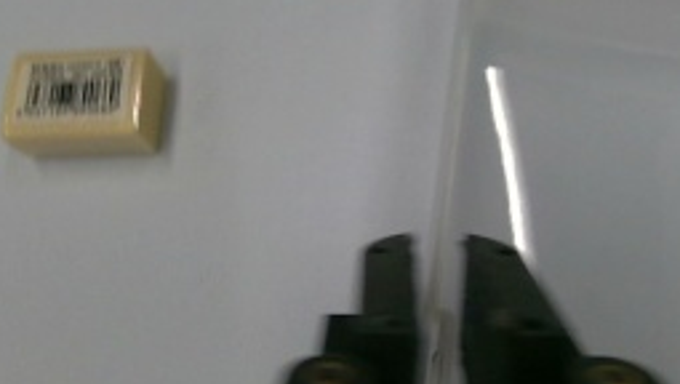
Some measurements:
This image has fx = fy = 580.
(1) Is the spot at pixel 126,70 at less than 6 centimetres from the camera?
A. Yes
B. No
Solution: B
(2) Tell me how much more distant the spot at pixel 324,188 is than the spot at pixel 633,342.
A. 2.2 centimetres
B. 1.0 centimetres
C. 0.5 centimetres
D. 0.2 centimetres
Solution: A
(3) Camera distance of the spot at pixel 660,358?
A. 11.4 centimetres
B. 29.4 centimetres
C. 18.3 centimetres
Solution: A
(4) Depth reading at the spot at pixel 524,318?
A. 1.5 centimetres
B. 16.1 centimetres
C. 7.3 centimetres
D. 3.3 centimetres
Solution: C
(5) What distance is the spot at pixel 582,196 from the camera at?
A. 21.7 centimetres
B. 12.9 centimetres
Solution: B
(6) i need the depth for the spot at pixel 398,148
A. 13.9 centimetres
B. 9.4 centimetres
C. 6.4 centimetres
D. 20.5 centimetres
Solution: A
